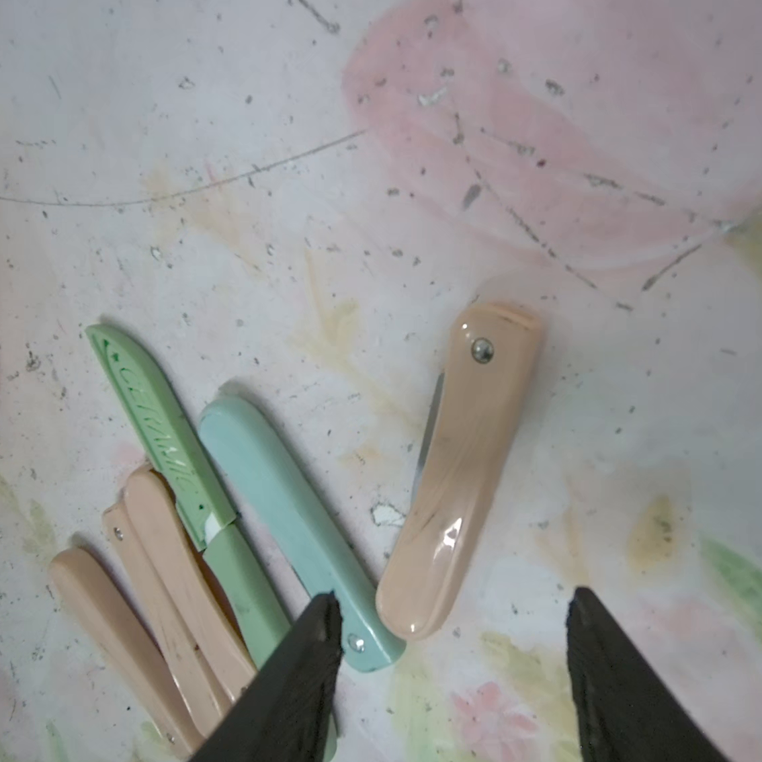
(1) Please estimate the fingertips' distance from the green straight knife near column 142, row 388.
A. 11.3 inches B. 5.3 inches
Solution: B. 5.3 inches
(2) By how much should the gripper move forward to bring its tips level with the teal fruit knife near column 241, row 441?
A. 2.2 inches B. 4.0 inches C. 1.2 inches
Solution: A. 2.2 inches
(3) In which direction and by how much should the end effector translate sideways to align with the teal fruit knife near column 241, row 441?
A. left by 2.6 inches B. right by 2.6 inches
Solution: A. left by 2.6 inches
